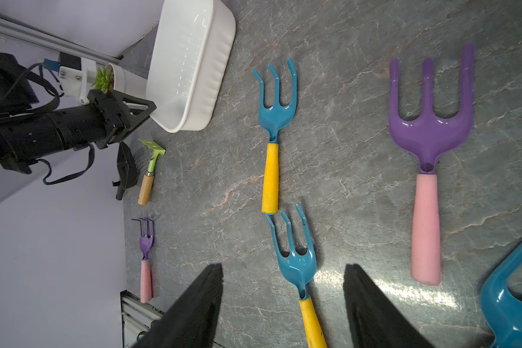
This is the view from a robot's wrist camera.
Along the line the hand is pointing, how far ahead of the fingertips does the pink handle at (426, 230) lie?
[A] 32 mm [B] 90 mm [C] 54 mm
B

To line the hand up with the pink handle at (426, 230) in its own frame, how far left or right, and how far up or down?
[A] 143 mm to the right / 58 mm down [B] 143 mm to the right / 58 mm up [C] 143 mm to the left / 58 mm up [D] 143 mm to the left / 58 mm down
A

